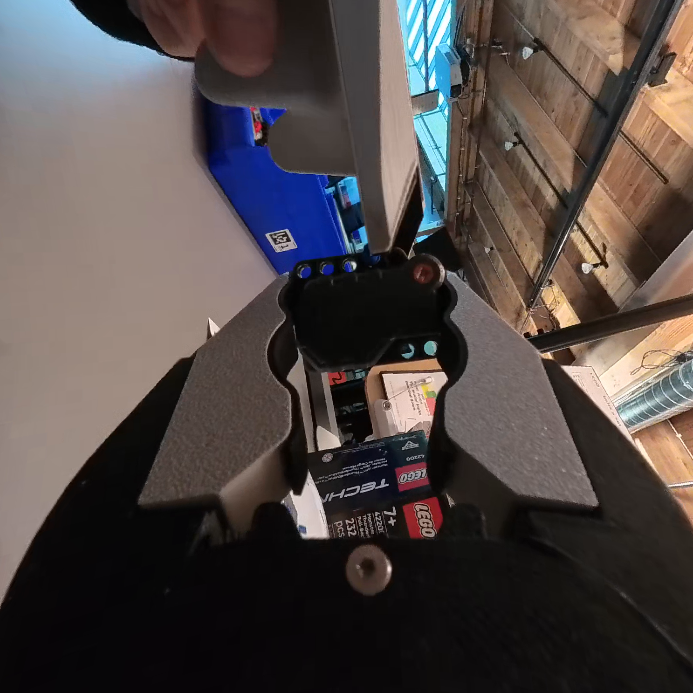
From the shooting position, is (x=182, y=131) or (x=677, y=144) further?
(x=677, y=144)

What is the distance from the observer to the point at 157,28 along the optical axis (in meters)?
0.12

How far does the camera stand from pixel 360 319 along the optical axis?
0.391 feet

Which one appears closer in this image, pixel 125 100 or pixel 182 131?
pixel 125 100

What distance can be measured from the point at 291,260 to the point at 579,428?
48.3 centimetres

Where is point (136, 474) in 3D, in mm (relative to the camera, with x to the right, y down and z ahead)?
(-36, 21, 70)

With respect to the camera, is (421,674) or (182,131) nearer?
(421,674)

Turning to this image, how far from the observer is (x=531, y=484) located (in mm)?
65

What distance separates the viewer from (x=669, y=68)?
2.30 meters

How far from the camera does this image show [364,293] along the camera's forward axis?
0.386ft

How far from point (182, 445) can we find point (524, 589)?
0.195ft

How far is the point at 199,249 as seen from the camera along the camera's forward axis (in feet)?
1.00

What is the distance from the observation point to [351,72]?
83mm

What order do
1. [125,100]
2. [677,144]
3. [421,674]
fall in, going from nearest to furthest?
[421,674], [125,100], [677,144]

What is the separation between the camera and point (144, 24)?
12.0cm

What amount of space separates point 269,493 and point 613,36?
4.33 meters

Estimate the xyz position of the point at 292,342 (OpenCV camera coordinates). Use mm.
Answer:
(-15, -2, 112)

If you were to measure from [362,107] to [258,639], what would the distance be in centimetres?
10.0

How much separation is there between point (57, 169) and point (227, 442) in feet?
0.59

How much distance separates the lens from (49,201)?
0.17m

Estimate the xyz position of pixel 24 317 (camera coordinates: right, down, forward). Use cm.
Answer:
(-11.7, -1.2, 14.4)

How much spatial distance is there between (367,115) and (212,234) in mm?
287

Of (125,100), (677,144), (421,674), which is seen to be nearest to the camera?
(421,674)
